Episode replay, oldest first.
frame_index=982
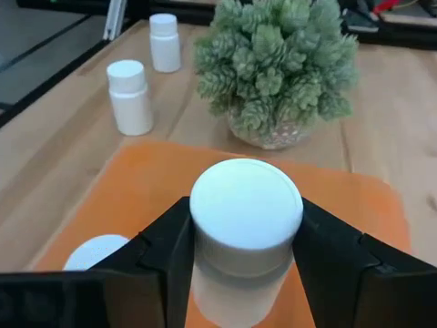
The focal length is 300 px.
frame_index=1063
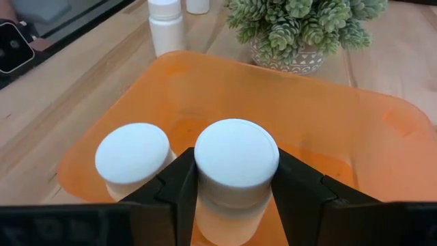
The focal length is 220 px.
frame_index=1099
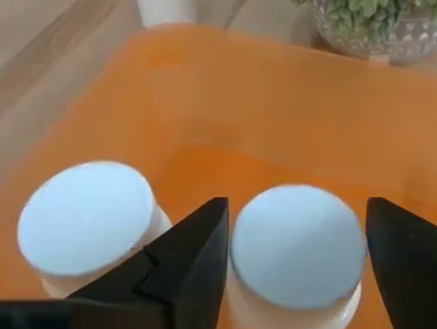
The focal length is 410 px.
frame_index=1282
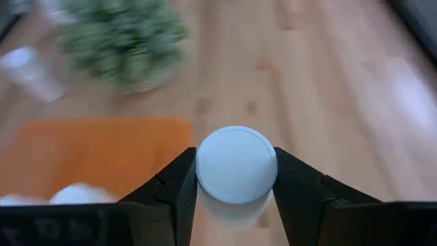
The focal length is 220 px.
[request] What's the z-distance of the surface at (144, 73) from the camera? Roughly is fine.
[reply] 10 inches
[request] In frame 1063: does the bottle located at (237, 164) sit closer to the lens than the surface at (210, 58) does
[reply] yes
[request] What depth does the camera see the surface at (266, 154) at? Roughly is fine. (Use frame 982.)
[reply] 12 inches
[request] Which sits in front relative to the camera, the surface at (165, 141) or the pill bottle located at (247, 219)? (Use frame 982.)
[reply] the pill bottle located at (247, 219)
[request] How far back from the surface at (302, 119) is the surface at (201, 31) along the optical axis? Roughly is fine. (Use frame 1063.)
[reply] 6 inches
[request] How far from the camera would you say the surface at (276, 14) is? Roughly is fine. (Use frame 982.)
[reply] 9 inches
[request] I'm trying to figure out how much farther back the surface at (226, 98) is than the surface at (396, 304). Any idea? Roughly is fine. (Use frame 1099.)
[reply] 4 inches
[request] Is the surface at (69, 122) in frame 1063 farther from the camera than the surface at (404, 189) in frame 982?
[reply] no
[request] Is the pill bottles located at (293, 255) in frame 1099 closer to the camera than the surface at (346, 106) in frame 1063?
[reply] yes
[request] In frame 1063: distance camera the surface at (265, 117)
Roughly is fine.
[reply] 7 inches
